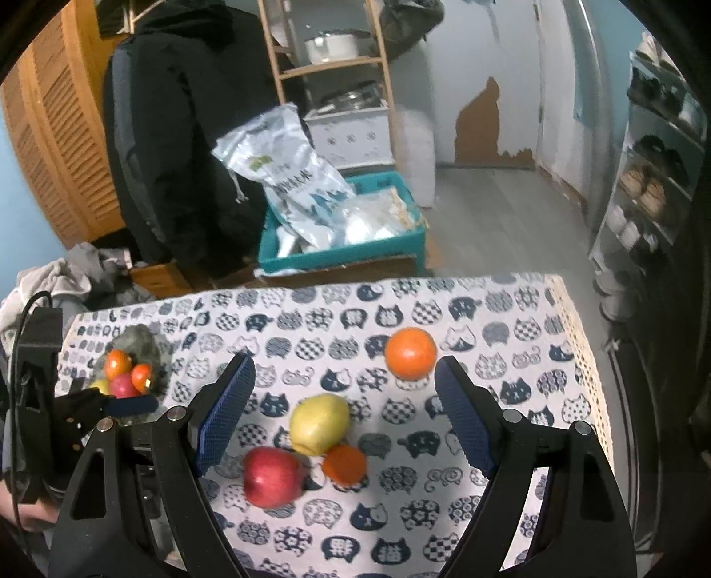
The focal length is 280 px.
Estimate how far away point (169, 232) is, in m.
0.596
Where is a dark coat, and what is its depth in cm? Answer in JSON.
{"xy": [178, 134], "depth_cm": 47.4}
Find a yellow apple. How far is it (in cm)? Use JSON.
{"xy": [320, 423], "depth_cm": 25.5}
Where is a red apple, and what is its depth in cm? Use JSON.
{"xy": [271, 476], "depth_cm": 21.0}
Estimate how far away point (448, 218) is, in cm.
111.9
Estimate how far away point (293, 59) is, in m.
0.698
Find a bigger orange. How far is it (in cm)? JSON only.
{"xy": [410, 354], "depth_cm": 29.7}
